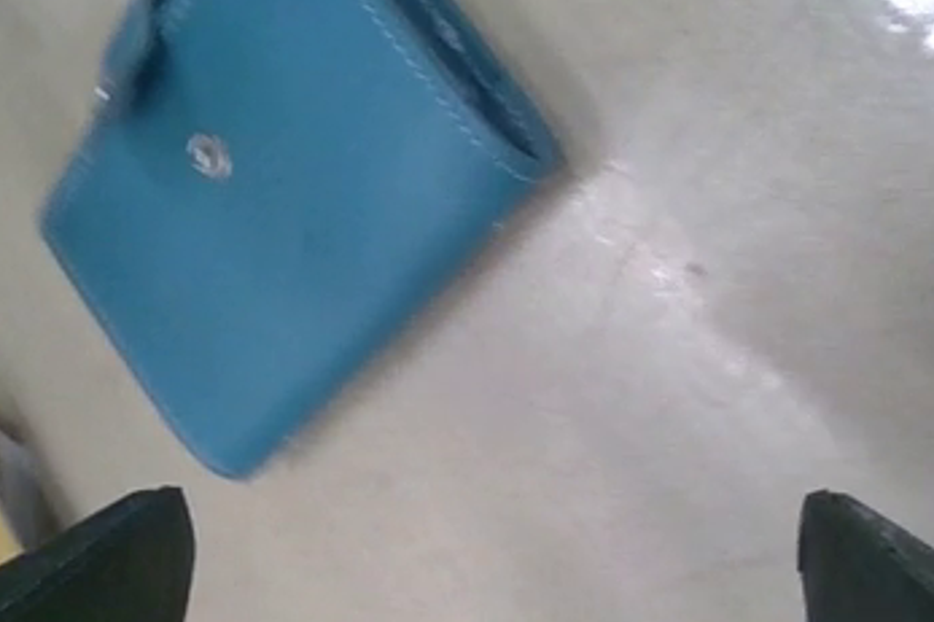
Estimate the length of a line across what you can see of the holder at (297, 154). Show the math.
True size ≈ 8.1 cm
Edges: (127, 14), (422, 309)
Apparent size = sqrt((422 - 127)^2 + (309 - 14)^2) = 417 px
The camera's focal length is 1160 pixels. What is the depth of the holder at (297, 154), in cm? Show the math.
Depth = focal length * true size / apparent size = 1160 * 8.1 / 417 = 22.5 cm
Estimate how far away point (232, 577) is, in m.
0.275
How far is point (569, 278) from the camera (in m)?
0.206
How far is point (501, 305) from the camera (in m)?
0.215
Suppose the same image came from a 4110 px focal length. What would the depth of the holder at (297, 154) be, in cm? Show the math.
Depth = focal length * true size / apparent size = 4110 * 8.1 / 417 = 79.8 cm
